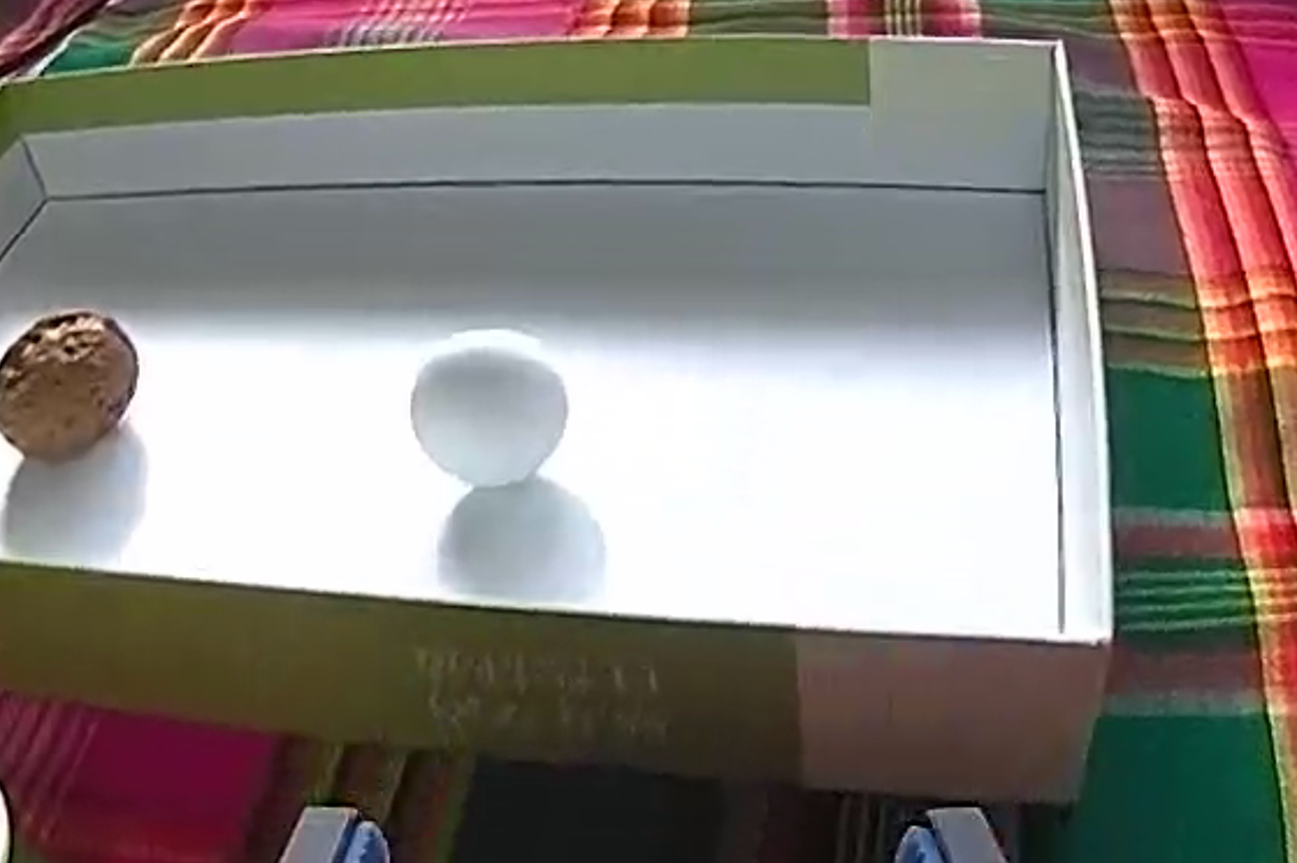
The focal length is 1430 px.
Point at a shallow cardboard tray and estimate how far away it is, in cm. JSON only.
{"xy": [813, 541], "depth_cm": 22.2}
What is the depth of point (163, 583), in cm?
18.5
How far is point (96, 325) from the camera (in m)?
0.25
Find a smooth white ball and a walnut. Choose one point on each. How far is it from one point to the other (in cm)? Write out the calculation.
Smooth white ball: pixel (490, 407), depth ≈ 22.7 cm
Walnut: pixel (63, 386), depth ≈ 24.4 cm
Difference in the image plane ≈ 8.0 cm
Depth difference = 24.4 - 22.7 = 1.7 cm
Distance = √(difference in the image plane² + depth difference²) = √(8.0² + 1.7²) = 8.2 cm
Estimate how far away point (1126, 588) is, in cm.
20.8
